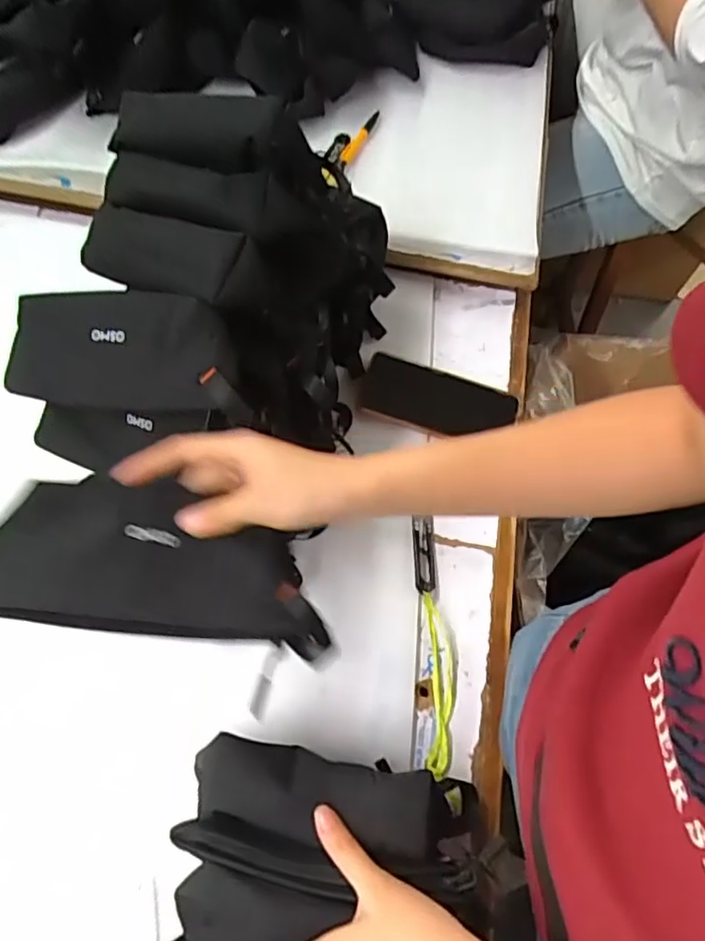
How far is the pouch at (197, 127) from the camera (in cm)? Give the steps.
Endpoints: (116, 127), (278, 136)
Physical size ≈ 13.0 cm
Size in pixels = √((278 − 116)² + (136 − 127)²) = 162 px
Focal length ≈ 600 px
Depth = focal length × physical size ÷ size in pixels = 600 × 13.0 ÷ 162 = 48.1 cm
